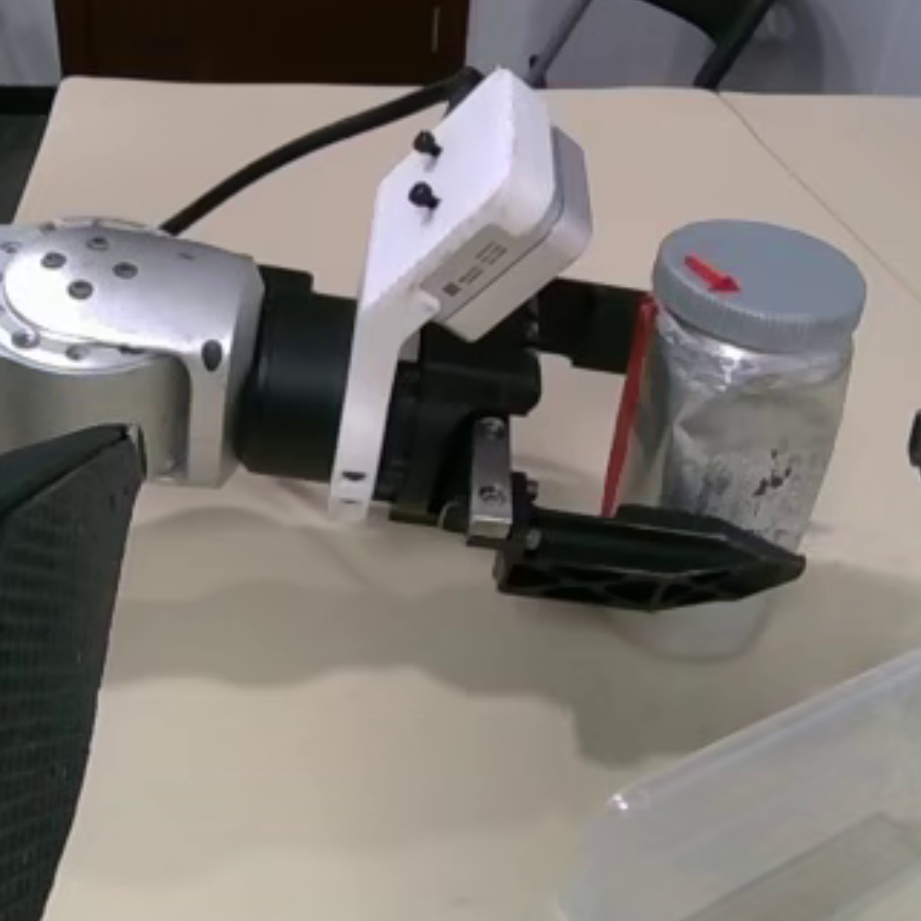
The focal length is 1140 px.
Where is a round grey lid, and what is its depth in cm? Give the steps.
Position in the image: (764, 286)
Edge pixels: (654, 286), (864, 286)
Apparent span = 864 - 654 = 210 px
Physical span ~ 4.9 cm
Depth = focal length * physical span / apparent span = 1140 * 4.9 / 210 = 26.6 cm
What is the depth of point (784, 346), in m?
0.255
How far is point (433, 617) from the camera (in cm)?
31.3
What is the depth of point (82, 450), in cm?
8.8
